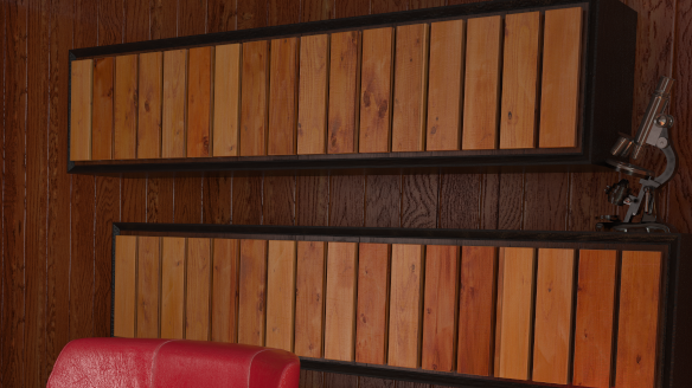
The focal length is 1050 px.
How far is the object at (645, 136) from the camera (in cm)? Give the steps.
Edge pixels: (663, 76), (644, 230)
Physical span ~ 35.6 cm
Span in pixels = sqrt((663 - 644)**2 + (230 - 76)**2) = 155 px
Distance from the camera = focal length * physical span / span in pixels = 1050 * 35.6 / 155 = 241.2 cm
